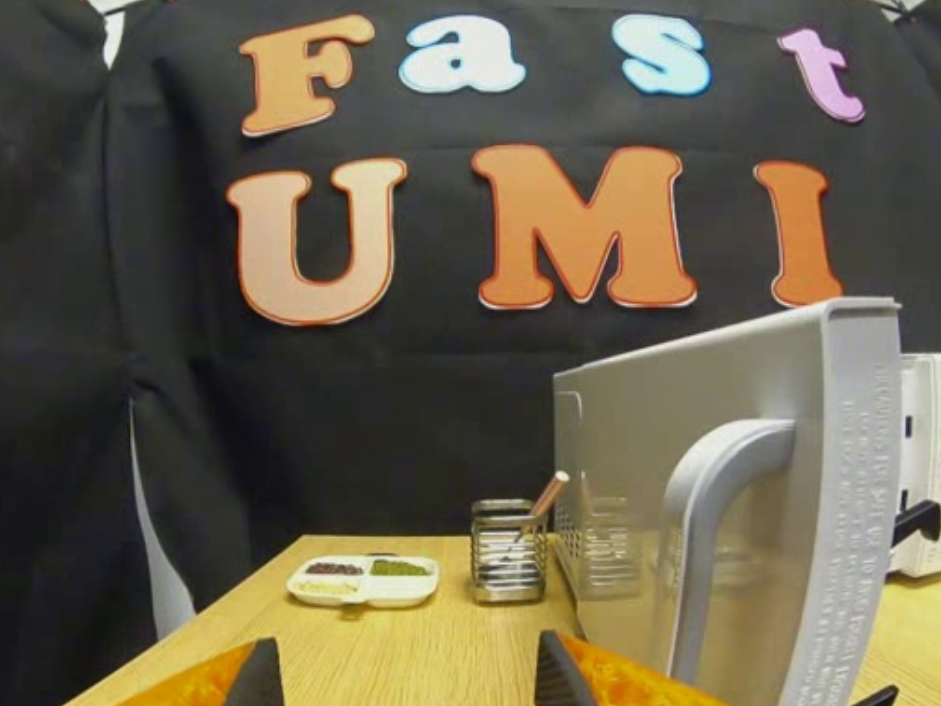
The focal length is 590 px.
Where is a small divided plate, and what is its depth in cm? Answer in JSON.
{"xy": [336, 589], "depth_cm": 58.2}
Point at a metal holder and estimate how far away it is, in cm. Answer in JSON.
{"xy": [509, 543], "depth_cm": 59.3}
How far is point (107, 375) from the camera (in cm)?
95.1
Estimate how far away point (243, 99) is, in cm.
100.4
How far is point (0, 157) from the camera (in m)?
0.72
